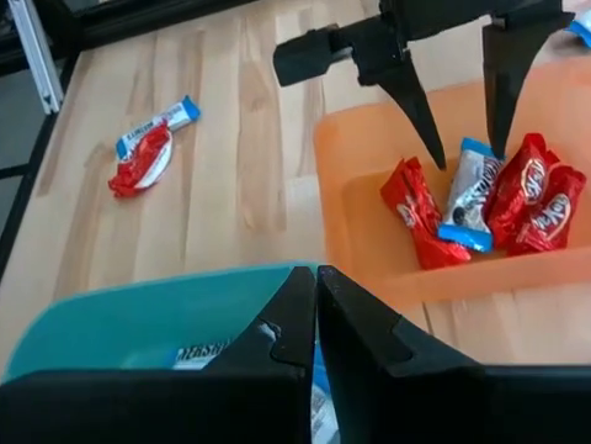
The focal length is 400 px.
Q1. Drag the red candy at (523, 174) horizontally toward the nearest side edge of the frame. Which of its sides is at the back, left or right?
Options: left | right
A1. left

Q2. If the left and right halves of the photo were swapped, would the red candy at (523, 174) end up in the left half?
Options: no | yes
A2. yes

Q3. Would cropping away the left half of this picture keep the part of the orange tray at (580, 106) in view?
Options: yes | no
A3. yes

